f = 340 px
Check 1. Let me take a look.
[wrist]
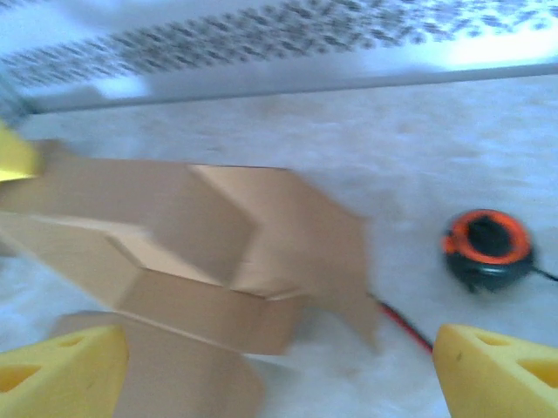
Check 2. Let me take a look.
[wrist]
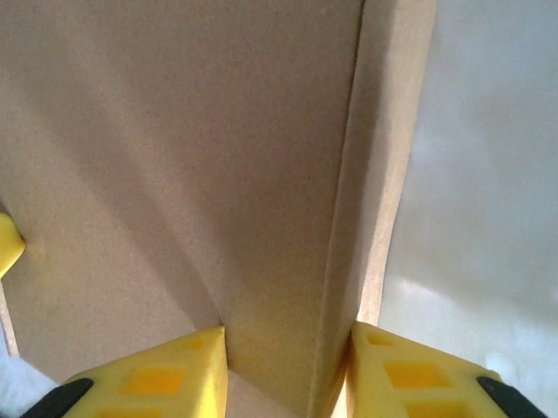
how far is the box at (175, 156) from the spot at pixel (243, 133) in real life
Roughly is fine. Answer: 19 mm or so.
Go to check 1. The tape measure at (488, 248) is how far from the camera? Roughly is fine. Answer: The depth is 230 mm.
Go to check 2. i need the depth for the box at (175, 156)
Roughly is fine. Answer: 75 mm.
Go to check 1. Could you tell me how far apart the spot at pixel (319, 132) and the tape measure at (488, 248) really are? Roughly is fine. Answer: Straight line: 235 mm.
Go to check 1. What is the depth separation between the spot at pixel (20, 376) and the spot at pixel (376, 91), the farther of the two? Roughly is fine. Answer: About 360 mm.
